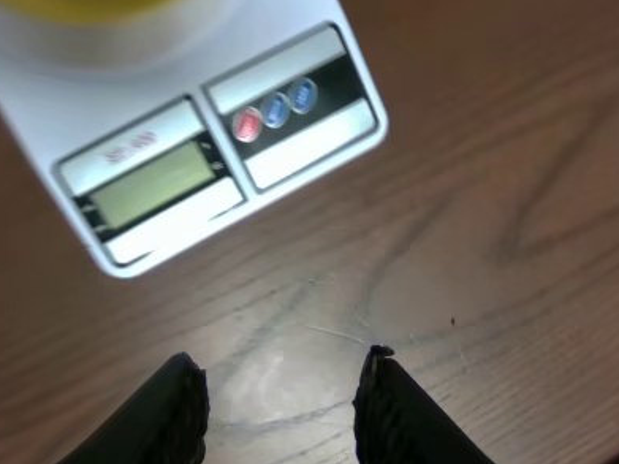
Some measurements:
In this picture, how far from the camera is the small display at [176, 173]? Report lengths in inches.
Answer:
Depth: 9.1 in.
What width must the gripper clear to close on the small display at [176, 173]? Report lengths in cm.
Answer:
Looks like 1.9 cm.
